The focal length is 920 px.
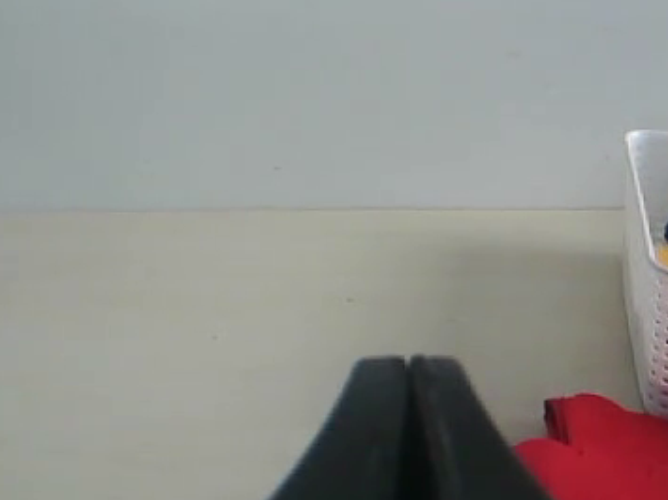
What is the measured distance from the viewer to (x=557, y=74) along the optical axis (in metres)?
0.673

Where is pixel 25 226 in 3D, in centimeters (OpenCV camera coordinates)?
(-23.3, -1.9, 72.9)

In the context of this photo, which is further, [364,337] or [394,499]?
[364,337]

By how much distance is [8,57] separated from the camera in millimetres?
690

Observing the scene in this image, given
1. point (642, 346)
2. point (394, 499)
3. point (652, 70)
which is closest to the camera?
point (394, 499)

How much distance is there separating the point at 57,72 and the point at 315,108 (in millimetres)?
190

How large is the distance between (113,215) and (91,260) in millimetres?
74

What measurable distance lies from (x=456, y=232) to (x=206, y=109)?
211 mm

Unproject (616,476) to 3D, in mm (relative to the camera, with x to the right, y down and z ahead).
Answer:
(133, 106, 437)

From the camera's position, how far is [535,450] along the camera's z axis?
453 millimetres

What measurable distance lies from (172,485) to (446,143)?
34.8cm

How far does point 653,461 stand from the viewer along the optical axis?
449 millimetres

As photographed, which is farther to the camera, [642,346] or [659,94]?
[659,94]

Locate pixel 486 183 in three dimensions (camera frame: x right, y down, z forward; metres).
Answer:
(0.120, -0.053, 0.723)

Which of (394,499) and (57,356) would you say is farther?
(57,356)

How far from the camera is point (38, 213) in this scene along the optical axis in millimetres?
748

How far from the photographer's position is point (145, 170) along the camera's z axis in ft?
2.404

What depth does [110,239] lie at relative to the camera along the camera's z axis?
0.707 m

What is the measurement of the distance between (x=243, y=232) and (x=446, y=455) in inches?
24.67

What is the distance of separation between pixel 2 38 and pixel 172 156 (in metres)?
0.145

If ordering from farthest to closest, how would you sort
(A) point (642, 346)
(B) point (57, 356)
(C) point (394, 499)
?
(B) point (57, 356), (A) point (642, 346), (C) point (394, 499)

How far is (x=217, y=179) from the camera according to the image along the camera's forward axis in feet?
2.406

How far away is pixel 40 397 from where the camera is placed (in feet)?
1.763
